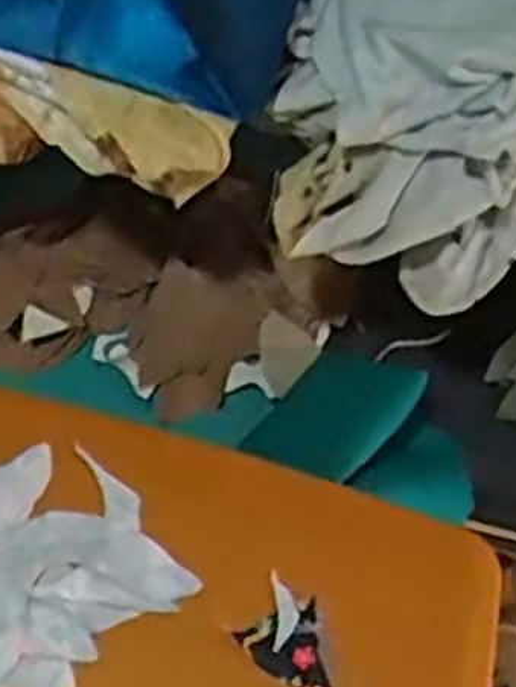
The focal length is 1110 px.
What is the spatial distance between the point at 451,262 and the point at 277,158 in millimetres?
306

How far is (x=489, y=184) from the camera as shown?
0.573 m

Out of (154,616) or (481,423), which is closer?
(154,616)

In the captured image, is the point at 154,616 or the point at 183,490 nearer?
the point at 154,616

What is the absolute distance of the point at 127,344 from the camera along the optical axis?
0.840 m

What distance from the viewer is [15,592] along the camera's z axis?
59.9cm

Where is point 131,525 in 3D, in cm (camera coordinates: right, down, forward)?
(-7.3, 10.5, 63.7)

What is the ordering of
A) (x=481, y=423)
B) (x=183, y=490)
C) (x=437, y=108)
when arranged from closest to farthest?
(x=437, y=108) → (x=183, y=490) → (x=481, y=423)

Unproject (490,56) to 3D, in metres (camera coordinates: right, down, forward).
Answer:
(0.115, -0.141, 0.553)

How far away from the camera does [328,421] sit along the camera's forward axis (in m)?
0.797

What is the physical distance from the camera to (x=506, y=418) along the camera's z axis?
80.3 centimetres

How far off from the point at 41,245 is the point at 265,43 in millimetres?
345

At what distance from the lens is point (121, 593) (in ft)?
1.988

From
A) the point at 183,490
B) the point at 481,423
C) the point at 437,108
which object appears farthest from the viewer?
the point at 481,423

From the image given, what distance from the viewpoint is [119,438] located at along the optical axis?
677 millimetres

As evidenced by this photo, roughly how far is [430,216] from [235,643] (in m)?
0.253

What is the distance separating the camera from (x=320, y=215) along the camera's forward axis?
631 millimetres

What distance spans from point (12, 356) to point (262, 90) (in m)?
0.327

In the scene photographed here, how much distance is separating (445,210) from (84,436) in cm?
25.3

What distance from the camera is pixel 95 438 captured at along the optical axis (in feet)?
2.209

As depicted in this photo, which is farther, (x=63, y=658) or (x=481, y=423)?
(x=481, y=423)

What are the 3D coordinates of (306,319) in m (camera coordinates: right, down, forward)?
(0.036, -0.017, 0.832)

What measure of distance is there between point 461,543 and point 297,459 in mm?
203
